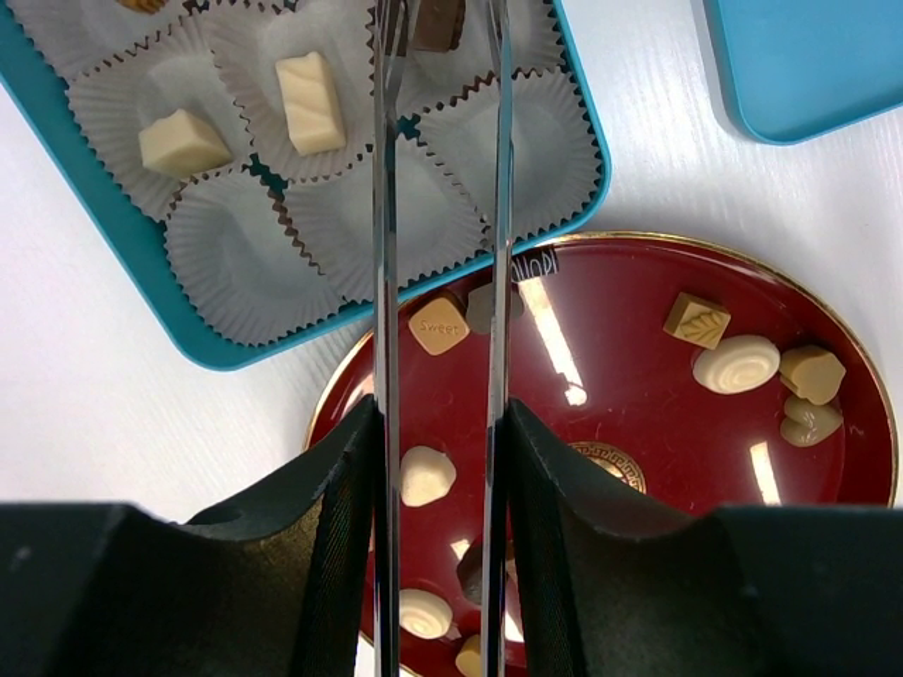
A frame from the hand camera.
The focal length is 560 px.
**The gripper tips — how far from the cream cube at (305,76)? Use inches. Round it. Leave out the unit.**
6

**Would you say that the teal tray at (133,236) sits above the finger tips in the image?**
yes

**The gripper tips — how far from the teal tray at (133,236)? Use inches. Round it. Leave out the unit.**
6

